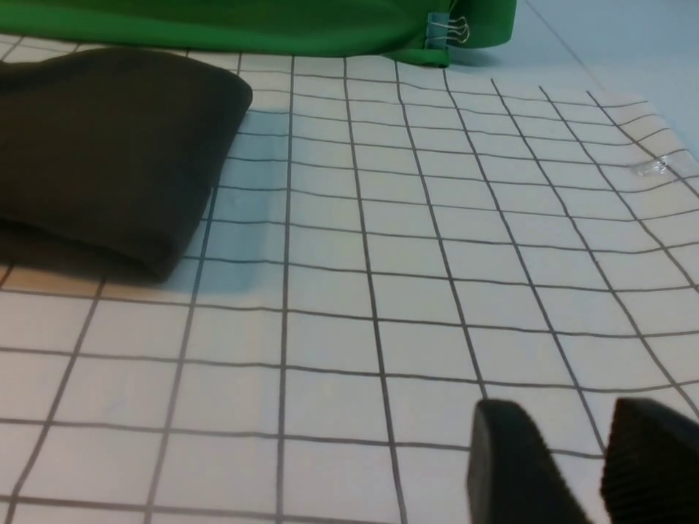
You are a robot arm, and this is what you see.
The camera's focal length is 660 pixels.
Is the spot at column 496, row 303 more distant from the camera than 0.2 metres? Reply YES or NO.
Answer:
YES
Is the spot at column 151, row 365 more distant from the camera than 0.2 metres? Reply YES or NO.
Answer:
YES
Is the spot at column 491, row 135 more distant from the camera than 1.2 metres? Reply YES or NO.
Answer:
NO
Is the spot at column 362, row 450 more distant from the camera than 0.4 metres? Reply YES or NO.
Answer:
NO
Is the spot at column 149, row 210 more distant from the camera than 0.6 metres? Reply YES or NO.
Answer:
NO
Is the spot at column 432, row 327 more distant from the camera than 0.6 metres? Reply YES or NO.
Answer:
NO
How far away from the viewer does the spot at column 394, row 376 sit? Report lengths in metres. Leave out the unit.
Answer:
0.315
